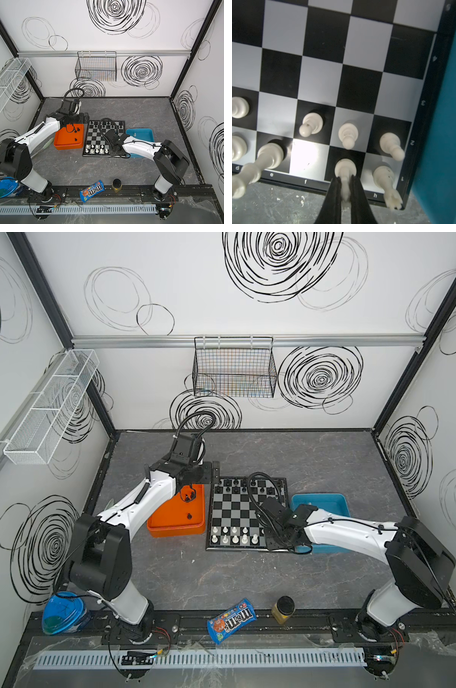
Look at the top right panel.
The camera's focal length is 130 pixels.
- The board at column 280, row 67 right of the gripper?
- no
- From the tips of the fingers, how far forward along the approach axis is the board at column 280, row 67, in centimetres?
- 4.1 cm in the pointing direction.
